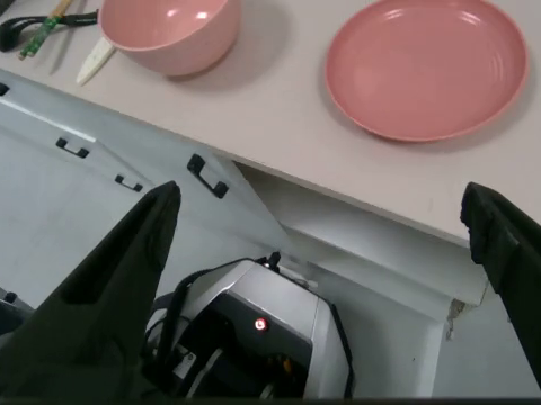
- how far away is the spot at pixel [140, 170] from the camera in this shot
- 84.9 cm, roughly.
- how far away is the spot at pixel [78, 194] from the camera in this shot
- 143.8 cm, roughly.
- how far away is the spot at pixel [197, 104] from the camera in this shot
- 39.1 cm, roughly.
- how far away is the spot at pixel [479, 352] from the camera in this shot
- 46.4 cm, roughly.
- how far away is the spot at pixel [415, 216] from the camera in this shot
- 27.9 cm, roughly.
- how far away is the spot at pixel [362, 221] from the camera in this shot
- 65.3 cm, roughly.
